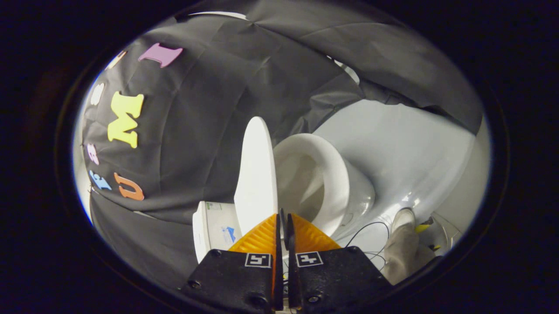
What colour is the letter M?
Yellow-green
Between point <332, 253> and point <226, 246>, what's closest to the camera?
point <332, 253>
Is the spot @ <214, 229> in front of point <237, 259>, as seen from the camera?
No
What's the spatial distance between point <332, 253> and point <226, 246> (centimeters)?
49.2
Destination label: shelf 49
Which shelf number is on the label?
The label says shelf 49.
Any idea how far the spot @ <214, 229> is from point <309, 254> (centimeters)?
51.5
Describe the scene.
A gripper with orange fingertips and black-and-white square markers points toward a white toilet with its lid raised. Black fabric hangs behind it, with colourful letters attached on the left. The view is a round, wide-angle image with dark edges.
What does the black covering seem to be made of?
Fabric or thin sheeting
